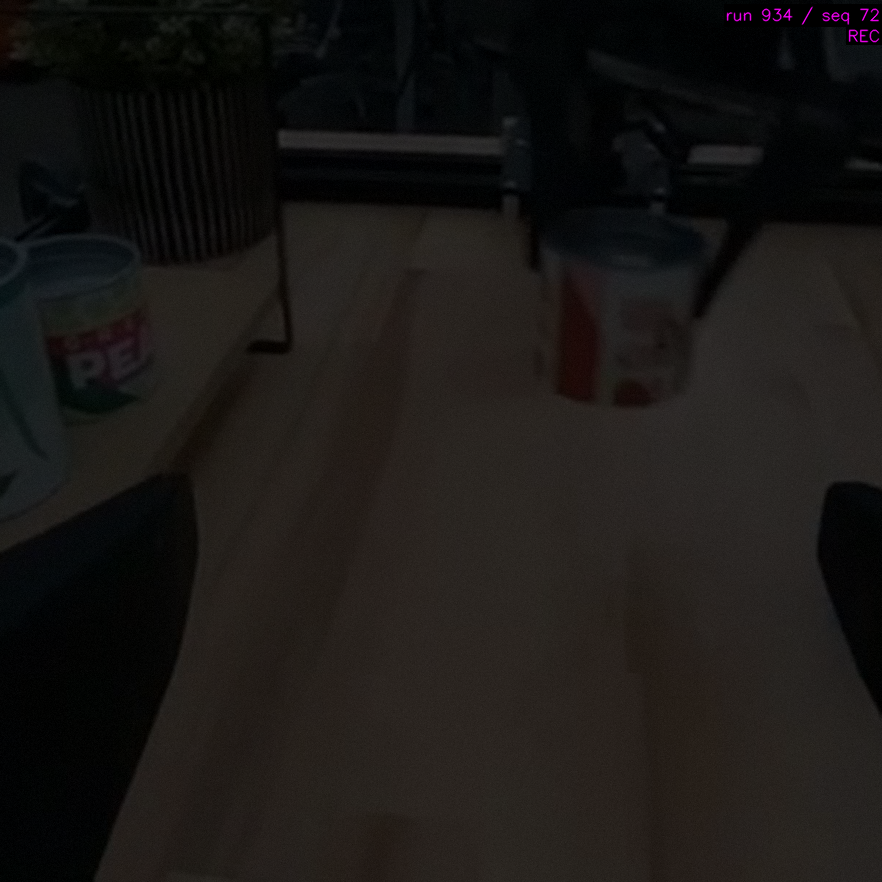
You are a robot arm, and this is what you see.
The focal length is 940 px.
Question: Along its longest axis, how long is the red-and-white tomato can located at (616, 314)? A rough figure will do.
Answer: 0.08 meters

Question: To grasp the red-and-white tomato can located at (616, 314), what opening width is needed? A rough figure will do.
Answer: 0.06 meters

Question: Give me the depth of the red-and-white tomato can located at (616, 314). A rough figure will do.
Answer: 0.36 meters

